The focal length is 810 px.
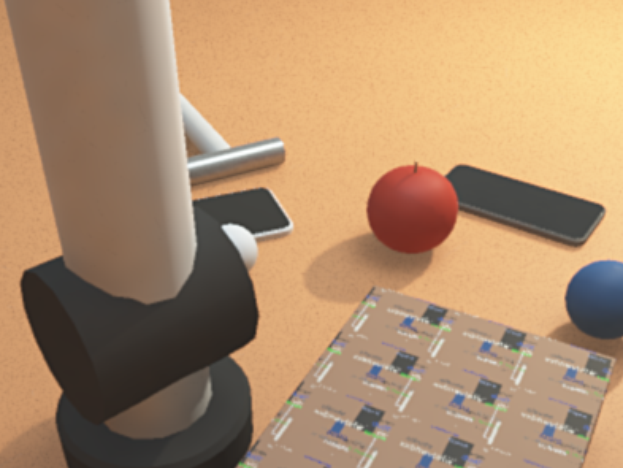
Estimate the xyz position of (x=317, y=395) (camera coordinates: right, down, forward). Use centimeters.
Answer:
(0.4, 9.1, 45.5)

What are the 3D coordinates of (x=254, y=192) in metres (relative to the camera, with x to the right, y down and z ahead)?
(-0.052, -0.037, 0.744)

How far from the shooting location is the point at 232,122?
88.2 cm

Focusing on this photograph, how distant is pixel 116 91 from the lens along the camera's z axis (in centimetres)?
34.9

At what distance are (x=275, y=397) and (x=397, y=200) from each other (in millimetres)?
191

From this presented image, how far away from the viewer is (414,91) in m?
0.950

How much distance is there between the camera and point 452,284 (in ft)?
2.111

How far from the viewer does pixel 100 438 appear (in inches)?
18.14

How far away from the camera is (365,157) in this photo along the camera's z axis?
0.817 meters

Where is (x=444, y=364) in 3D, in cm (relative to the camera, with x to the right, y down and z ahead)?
(7.8, 7.6, 47.8)

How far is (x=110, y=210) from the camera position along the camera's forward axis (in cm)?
37.8

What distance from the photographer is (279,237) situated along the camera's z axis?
69.6 centimetres

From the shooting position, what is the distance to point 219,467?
464 mm
